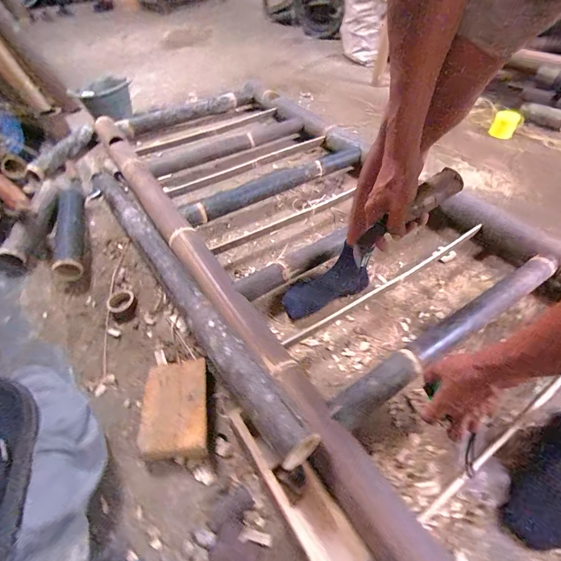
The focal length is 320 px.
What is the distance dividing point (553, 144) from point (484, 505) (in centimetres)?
148.5

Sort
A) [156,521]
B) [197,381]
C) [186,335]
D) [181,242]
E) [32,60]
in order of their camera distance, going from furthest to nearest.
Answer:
[32,60], [181,242], [186,335], [197,381], [156,521]

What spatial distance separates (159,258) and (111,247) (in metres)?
0.27

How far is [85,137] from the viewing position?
1.35 metres

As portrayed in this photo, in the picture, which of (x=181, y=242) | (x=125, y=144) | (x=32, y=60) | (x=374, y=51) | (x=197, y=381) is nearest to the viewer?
(x=197, y=381)

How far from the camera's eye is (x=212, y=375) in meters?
0.64

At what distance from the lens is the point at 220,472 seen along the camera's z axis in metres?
0.55

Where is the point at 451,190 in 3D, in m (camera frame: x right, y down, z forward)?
(0.259, -0.136, 0.489)

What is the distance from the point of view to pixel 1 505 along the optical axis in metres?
0.44

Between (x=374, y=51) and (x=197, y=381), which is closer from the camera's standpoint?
(x=197, y=381)

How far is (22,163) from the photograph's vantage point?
3.650ft

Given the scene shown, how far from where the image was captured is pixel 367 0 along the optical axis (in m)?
1.76

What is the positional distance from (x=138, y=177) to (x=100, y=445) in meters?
0.87

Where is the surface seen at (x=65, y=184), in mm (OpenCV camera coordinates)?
(-743, -333, 1120)

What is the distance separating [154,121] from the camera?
141.6cm

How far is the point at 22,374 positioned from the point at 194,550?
0.43 metres

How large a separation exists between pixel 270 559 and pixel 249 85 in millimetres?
1717

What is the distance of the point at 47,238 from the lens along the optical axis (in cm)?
95.8

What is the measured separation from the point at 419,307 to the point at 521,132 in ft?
3.85

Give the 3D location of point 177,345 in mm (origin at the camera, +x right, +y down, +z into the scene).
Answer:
(-230, 144, 722)

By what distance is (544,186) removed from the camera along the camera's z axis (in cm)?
129.7

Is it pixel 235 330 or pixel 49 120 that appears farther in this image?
pixel 49 120
